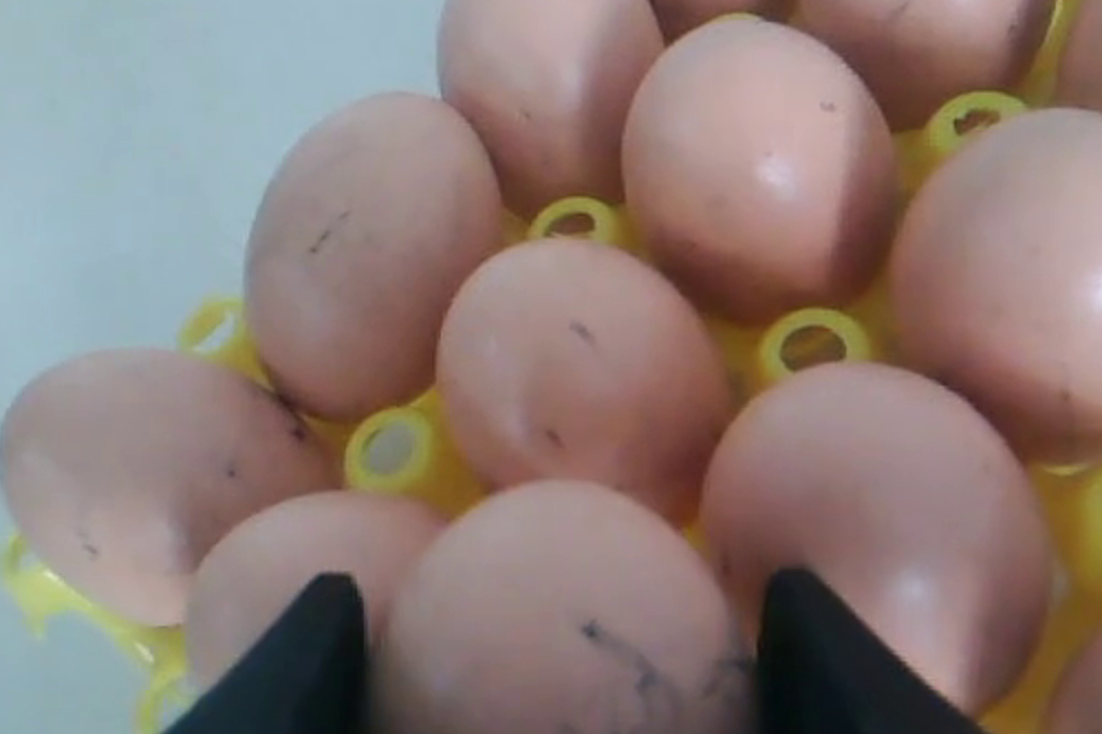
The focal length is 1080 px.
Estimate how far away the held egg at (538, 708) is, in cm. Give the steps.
Actual size: about 3.5 cm
Edges: (366, 708), (754, 708)
Size in pixels = 754 - 366 = 388 px
Depth = focal length * actual size / size in pixels = 1080 * 3.5 / 388 = 9.7 cm
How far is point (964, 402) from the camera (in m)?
0.135
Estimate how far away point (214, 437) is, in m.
0.177
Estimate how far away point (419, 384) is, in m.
0.181
